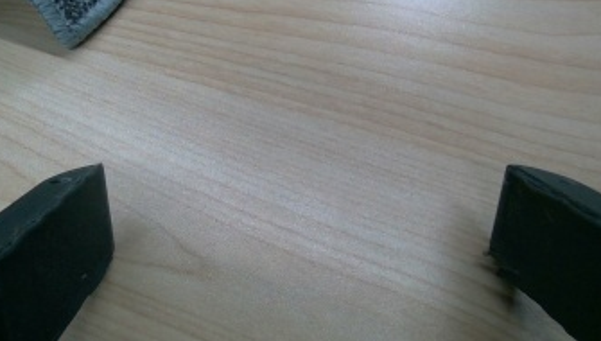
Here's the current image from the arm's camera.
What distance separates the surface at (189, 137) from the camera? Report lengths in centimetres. I'd say 10.8 cm.
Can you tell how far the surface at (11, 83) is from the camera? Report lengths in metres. 0.112 m from the camera.
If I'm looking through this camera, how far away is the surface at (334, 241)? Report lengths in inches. It's about 3.9 in away.
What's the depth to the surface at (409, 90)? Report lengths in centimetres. I'd say 12.1 cm.
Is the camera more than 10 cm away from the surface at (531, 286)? No
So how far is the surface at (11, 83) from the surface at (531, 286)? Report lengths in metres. Straight line: 0.146 m.
